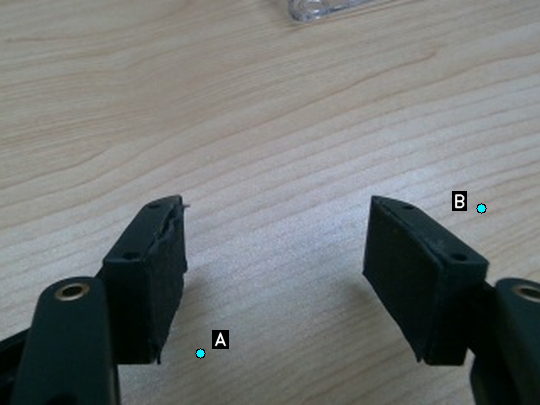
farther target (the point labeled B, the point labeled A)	The point labeled B.
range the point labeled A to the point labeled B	10.5 centimeters.
